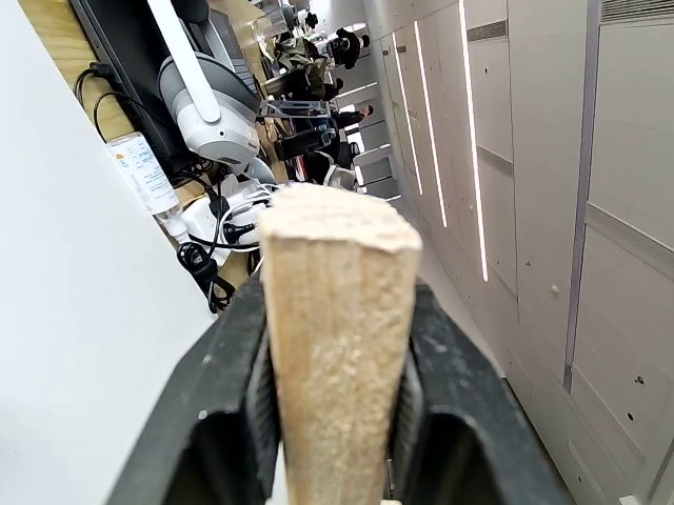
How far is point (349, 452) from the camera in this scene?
6.6 cm

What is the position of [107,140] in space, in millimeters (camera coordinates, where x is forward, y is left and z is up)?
(345, 244, 130)

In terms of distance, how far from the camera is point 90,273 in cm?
27.9

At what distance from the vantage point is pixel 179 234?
0.405 m

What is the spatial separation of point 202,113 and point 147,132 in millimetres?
71

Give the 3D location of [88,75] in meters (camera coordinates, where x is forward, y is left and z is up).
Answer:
(0.345, 0.267, 0.202)

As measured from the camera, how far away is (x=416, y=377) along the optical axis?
0.184 ft

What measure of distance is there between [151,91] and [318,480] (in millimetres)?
494

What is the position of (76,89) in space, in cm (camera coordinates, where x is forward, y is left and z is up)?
(32.3, 26.4, 17.5)

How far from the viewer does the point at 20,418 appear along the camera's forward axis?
7.86 inches

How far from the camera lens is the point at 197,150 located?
0.427 metres

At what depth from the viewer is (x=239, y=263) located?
584 mm

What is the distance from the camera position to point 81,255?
0.276 metres

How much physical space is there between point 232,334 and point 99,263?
301 mm

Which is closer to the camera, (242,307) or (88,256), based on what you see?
(242,307)

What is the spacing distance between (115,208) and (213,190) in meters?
0.166

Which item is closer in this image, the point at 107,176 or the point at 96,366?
the point at 96,366

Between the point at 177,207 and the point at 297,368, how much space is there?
15.95 inches

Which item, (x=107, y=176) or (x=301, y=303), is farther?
(x=107, y=176)

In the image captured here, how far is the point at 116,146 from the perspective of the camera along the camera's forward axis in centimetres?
33.1

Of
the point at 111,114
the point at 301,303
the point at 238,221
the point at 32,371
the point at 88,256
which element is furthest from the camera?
the point at 238,221

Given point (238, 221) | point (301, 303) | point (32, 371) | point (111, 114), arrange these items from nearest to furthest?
1. point (301, 303)
2. point (32, 371)
3. point (111, 114)
4. point (238, 221)
